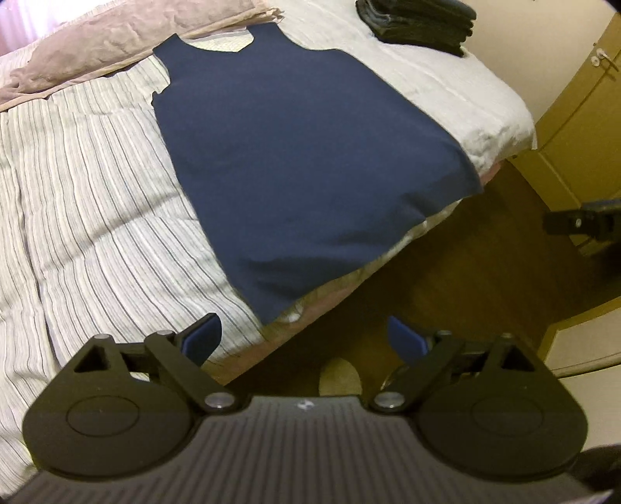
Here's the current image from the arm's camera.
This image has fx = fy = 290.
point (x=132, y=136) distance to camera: 348mm
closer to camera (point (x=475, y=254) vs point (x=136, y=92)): point (x=136, y=92)
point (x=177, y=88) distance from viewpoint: 411mm
